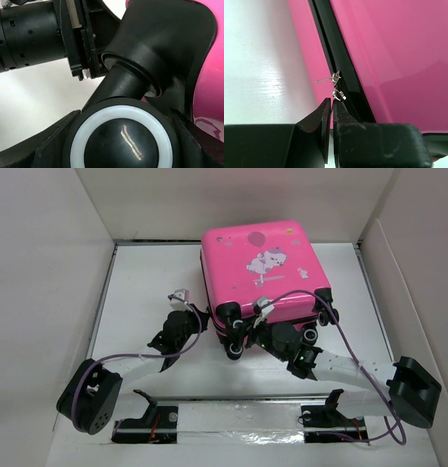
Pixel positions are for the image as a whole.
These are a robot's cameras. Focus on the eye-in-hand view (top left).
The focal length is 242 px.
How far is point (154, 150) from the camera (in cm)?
10.1
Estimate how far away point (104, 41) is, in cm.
23.2
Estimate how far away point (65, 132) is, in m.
0.110
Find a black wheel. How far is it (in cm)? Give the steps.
Position in the image: (121, 157)
Edge pixels: (62, 159), (178, 159)
Size in pixels = 178 − 62 = 116 px
True size ≈ 5.0 cm
Distance from the camera = focal length × true size / size in pixels = 242 × 5.0 / 116 = 10.4 cm
